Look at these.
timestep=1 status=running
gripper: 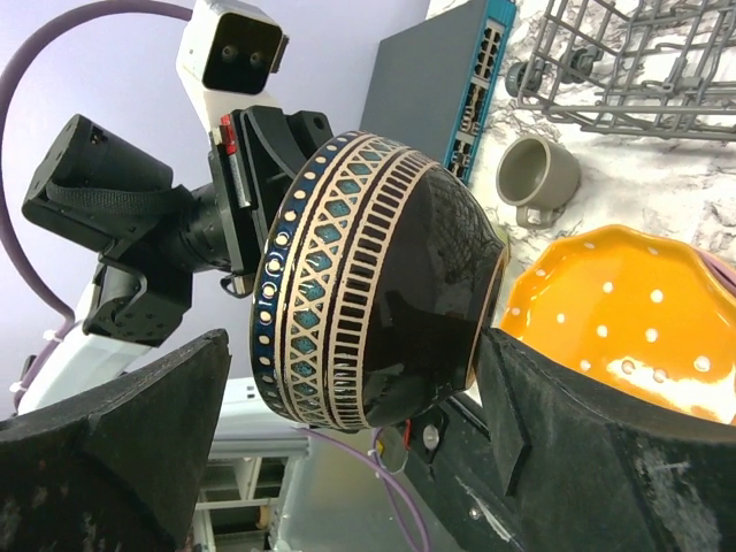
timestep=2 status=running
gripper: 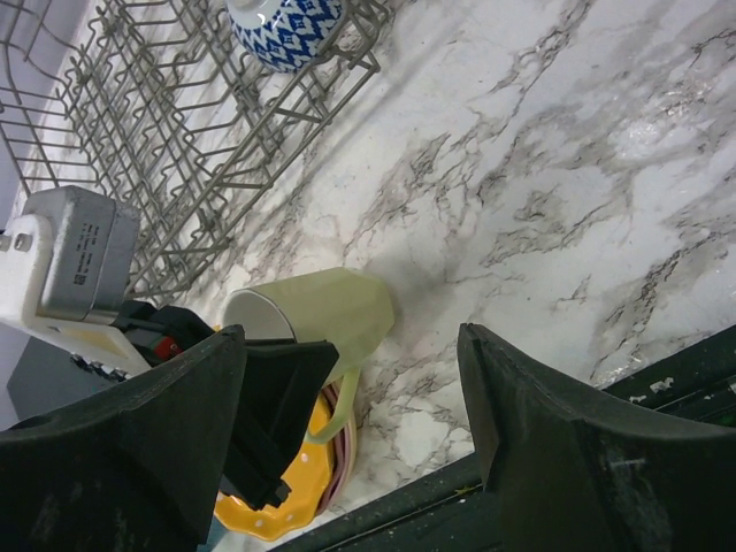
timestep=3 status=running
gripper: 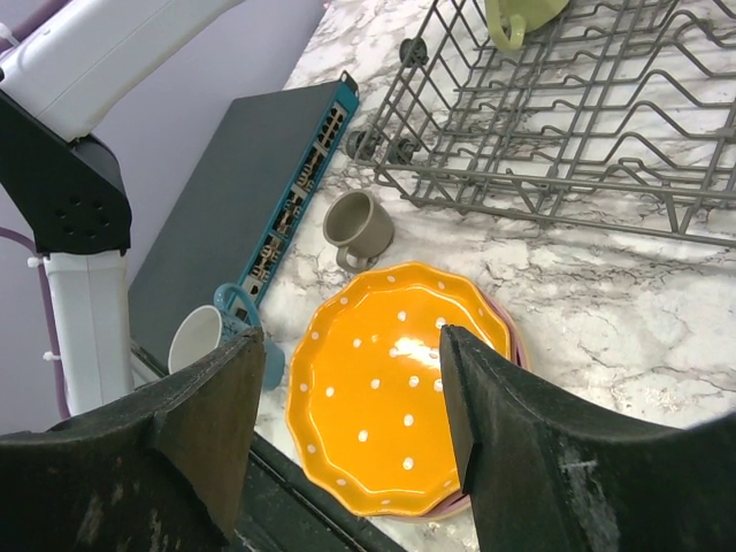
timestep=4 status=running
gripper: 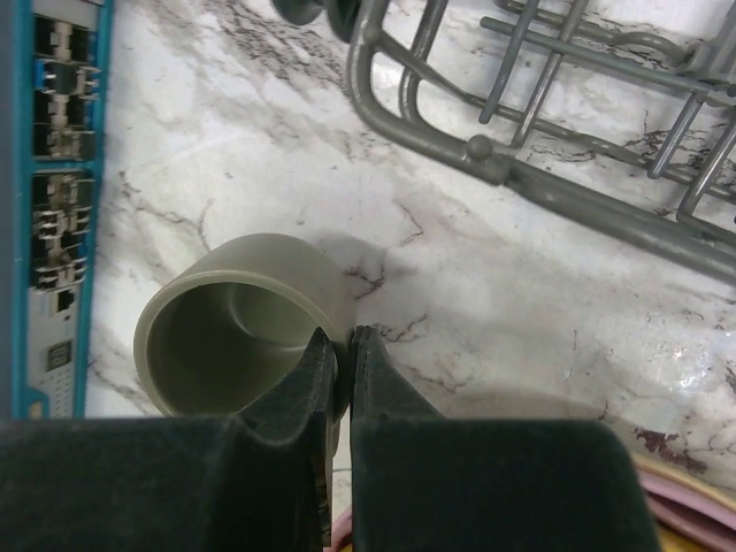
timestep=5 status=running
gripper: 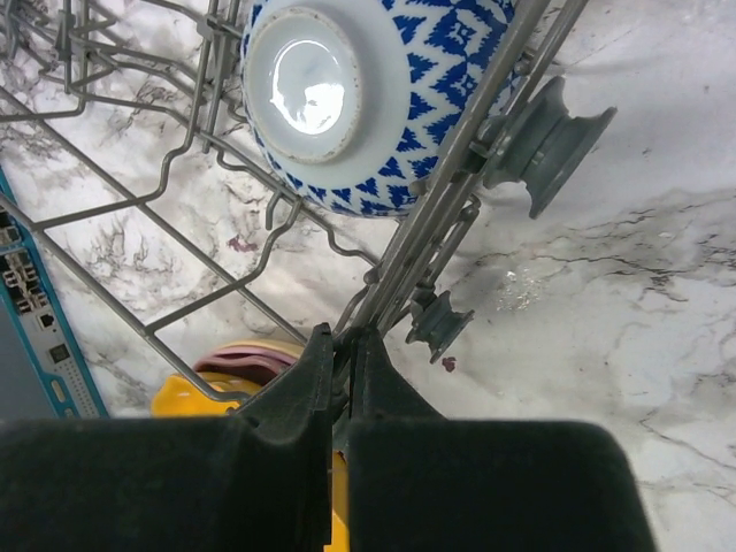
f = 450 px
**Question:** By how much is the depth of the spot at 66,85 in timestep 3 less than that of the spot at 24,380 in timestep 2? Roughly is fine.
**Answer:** 46 centimetres

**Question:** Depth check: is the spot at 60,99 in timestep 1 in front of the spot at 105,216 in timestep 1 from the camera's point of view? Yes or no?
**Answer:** No

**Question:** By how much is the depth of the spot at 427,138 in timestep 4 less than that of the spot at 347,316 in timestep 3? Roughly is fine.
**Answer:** 33 centimetres

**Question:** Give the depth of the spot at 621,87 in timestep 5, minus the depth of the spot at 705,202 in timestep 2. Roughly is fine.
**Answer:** -10 centimetres

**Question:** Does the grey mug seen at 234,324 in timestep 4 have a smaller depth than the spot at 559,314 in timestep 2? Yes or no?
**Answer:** Yes

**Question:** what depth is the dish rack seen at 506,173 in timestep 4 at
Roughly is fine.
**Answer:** Approx. 8 centimetres

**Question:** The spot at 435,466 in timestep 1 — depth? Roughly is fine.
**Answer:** Approx. 55 centimetres

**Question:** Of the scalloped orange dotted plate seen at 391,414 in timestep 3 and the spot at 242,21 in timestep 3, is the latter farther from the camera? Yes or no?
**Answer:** Yes

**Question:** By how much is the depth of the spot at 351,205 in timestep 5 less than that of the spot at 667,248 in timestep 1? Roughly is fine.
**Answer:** 11 centimetres

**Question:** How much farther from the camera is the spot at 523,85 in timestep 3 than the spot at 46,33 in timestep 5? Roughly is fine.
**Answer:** 17 centimetres

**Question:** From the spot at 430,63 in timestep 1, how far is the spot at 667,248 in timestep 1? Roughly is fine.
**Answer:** Approx. 44 centimetres

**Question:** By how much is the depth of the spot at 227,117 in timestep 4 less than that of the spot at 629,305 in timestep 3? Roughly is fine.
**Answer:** 13 centimetres

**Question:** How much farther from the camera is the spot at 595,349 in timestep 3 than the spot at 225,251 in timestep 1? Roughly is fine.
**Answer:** 6 centimetres

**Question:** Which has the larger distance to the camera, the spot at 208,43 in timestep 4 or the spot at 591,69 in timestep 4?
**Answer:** The spot at 208,43 in timestep 4

